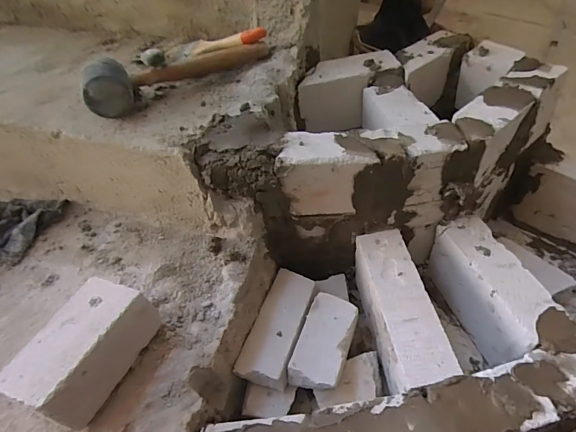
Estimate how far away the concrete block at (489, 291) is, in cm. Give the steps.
Opposite edges: (437, 235), (534, 347)
Actual size ≈ 25.2 cm
Size in the image = √((534 − 437)² + (347 − 235)²) = 148 px
Focal length ≈ 370 px
Depth = focal length × actual size ÷ size in the image = 370 × 25.2 ÷ 148 = 63.0 cm
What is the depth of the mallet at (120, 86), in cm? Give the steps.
Opposite edges: (81, 74), (267, 56)
Actual size ≈ 30.4 cm
Size in the image = √((267 − 81)² + (74 − 56)²) = 187 px
Depth = focal length × actual size ÷ size in the image = 370 × 30.4 ÷ 187 = 60.1 cm
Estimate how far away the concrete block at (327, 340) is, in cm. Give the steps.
Opposite edges: (338, 297), (308, 388)
Actual size ≈ 15.1 cm
Size in the image = √((338 − 308)² + (388 − 297)²) = 96 px
Depth = focal length × actual size ÷ size in the image = 370 × 15.1 ÷ 96 = 58.2 cm
